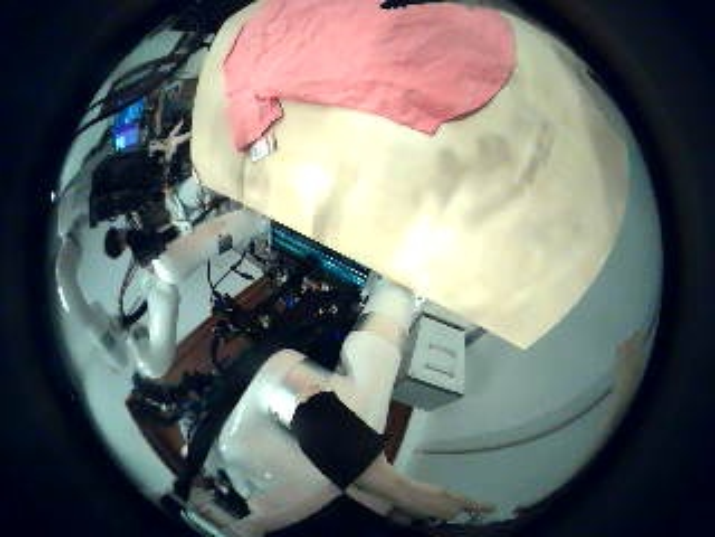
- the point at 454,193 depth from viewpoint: 20.4cm
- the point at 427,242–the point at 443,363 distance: 101.9cm
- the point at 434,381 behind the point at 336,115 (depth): 58.0cm
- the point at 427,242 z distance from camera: 25.7cm
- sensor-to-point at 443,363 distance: 88.6cm
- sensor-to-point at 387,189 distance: 24.4cm
